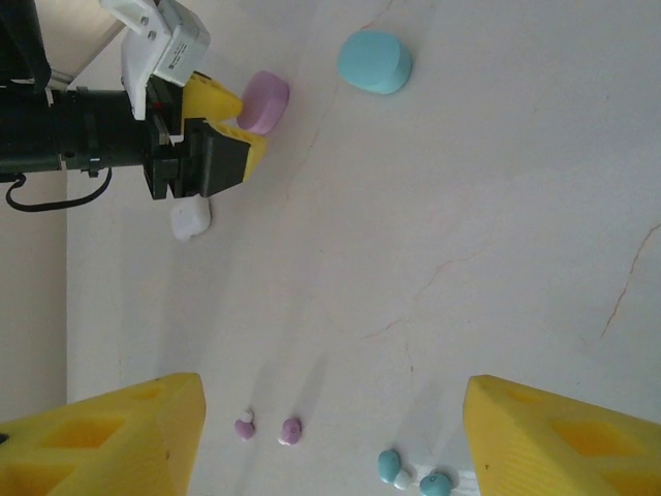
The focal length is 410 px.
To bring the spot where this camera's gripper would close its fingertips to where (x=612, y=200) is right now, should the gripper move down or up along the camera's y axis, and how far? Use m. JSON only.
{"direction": "up", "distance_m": 0.060}

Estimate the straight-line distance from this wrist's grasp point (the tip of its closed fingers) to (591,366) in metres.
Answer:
0.20

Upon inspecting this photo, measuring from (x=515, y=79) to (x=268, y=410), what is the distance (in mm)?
342

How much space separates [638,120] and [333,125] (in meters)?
0.22

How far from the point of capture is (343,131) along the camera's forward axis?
0.34 m

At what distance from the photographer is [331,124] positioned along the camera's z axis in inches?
13.94

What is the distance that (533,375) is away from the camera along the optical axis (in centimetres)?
24.4

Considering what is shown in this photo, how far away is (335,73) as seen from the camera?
1.164ft

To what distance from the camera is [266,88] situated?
14.70 inches

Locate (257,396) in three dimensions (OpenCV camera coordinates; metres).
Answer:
(-0.068, 0.146, 0.392)

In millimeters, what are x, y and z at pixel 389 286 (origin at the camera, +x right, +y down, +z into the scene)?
(48, 31, 309)

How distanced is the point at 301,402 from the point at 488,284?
0.20 m

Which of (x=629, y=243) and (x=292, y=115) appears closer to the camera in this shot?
(x=629, y=243)

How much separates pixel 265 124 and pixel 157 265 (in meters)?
0.25

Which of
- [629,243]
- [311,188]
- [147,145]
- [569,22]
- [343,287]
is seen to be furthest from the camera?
[311,188]

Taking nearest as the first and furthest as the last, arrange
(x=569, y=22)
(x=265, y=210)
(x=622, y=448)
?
(x=622, y=448) < (x=569, y=22) < (x=265, y=210)

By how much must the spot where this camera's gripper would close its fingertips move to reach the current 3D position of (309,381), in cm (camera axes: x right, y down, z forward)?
(-1.7, 8.4, 25.9)

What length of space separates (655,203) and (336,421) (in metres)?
0.27

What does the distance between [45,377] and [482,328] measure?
775 millimetres

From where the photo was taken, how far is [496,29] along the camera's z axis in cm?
27.0

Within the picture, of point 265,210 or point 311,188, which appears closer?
point 311,188

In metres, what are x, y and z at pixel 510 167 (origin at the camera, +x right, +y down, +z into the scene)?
(0.118, -0.050, 0.259)

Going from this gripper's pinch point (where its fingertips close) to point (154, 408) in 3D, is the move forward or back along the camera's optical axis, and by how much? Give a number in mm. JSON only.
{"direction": "back", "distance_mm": 21}

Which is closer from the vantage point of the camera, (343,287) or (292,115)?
(343,287)

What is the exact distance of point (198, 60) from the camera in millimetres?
275

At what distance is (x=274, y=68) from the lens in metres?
0.41

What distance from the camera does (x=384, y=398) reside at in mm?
306
